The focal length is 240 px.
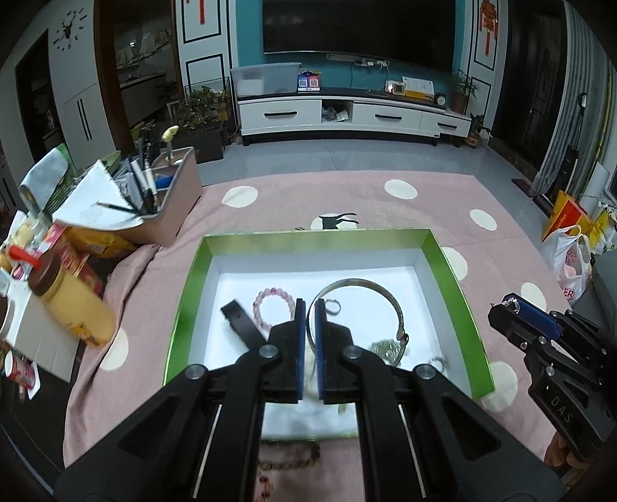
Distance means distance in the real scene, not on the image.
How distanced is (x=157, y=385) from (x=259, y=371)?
9.13 inches

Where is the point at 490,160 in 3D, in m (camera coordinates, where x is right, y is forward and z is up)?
(1.847, 1.767, 0.850)

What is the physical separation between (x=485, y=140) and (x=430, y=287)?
2.936m

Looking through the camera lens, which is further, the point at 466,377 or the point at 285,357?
the point at 466,377

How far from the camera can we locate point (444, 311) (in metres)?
0.228

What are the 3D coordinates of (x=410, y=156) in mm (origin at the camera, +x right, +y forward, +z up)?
(781, 1620, 681)

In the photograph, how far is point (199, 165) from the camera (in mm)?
1519

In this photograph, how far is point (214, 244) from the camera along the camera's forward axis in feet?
0.873

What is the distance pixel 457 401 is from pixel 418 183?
511mm

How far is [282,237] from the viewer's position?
10.40 inches

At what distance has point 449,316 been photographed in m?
0.218

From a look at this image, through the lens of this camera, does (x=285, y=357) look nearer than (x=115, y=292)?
Yes

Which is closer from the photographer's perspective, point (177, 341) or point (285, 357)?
point (285, 357)

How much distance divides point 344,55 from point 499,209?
1.796 meters

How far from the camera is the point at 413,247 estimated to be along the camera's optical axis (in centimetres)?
28.6

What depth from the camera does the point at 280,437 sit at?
168mm

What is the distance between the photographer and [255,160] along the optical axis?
1.519 meters

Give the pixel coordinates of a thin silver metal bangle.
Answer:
(385,295)
